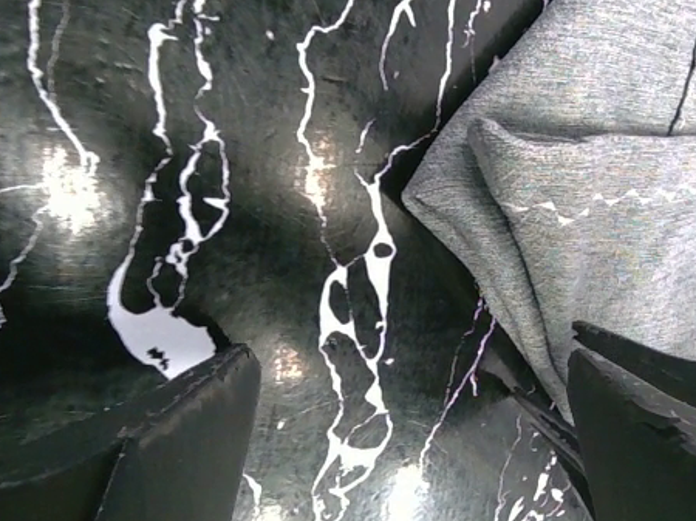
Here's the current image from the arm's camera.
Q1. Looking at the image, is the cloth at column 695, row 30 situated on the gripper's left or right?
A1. right

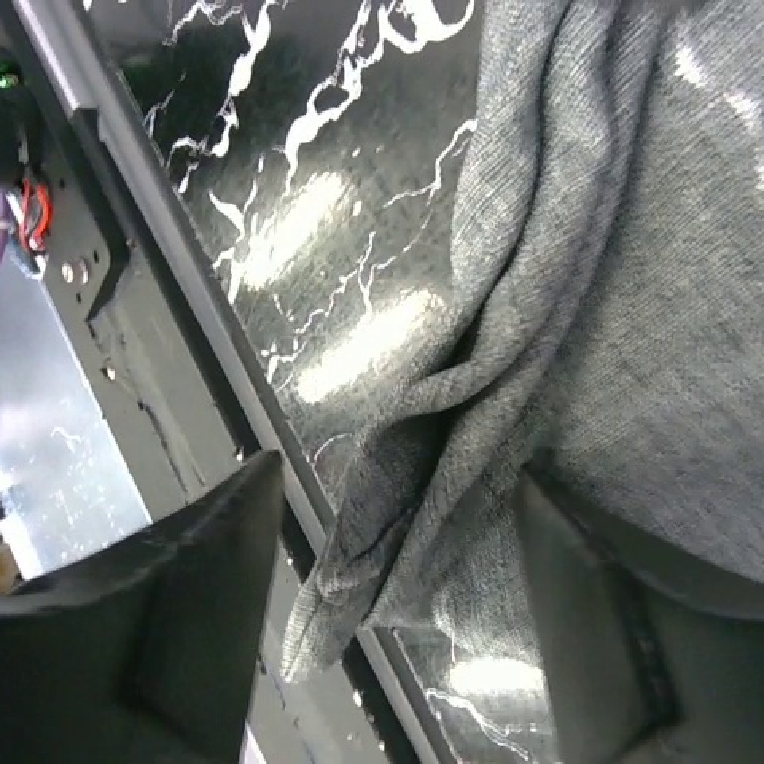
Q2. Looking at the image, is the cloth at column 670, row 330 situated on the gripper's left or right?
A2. right

